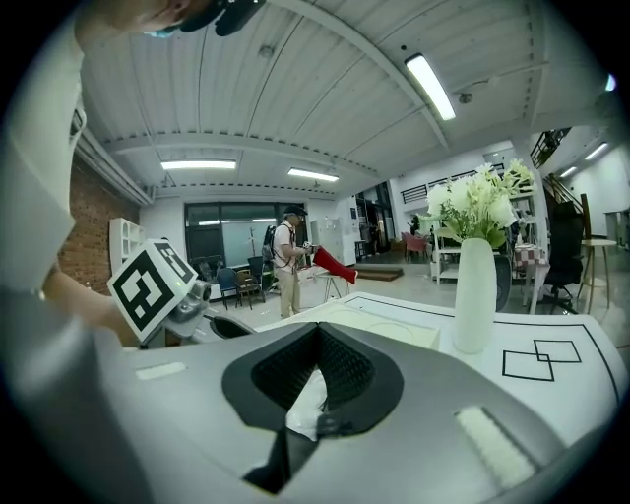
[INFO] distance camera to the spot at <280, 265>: 67.1 inches
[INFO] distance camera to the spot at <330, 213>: 179.8 inches
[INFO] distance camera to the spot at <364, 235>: 182.2 inches
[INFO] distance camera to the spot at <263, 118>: 60.3 inches
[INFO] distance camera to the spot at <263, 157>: 96.8 inches
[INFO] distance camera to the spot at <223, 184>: 121.1 inches
